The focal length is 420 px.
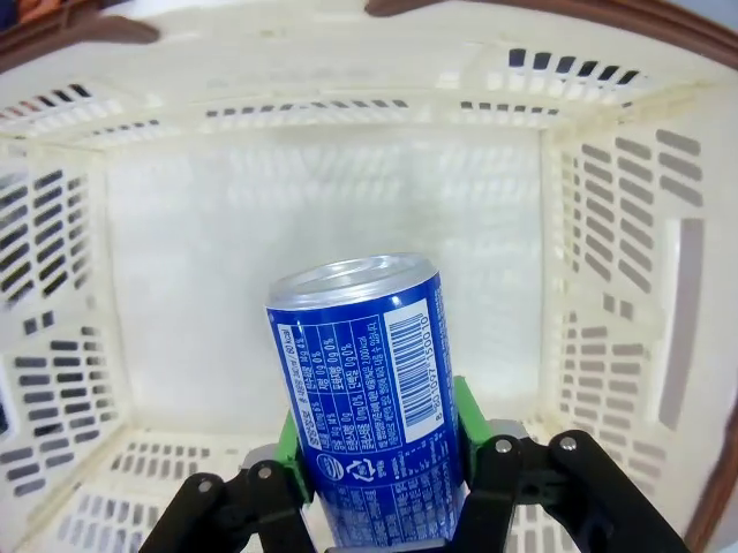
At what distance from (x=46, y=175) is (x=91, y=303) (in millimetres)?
100

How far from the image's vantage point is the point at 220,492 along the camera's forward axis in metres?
0.095

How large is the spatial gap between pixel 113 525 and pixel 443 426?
0.216 m

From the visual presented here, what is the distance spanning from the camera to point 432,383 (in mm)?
110

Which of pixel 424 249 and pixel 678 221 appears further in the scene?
pixel 424 249

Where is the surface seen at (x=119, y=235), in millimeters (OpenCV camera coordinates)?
(-182, -38, 275)

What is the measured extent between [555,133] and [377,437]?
253mm

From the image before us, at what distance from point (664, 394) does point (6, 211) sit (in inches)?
14.80

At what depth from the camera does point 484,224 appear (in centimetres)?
28.9

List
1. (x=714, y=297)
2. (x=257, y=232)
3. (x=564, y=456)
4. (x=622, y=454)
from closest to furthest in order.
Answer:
(x=564, y=456), (x=714, y=297), (x=622, y=454), (x=257, y=232)

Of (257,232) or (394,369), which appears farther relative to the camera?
(257,232)

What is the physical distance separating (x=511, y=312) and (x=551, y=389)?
6.9 centimetres

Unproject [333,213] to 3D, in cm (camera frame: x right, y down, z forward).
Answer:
(-2.0, -5.0, 28.7)

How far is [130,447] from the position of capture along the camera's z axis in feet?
0.886

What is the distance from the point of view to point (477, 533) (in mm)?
76

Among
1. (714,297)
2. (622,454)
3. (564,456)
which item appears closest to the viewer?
(564,456)

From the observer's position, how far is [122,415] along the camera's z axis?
0.280m

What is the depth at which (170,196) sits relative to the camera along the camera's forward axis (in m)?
0.276

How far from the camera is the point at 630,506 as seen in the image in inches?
2.91

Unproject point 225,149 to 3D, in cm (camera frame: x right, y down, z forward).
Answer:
(-9.7, -9.7, 27.5)

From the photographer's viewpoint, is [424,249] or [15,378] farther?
[424,249]

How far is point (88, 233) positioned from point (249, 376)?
6.33 inches

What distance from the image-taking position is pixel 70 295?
23.8 cm
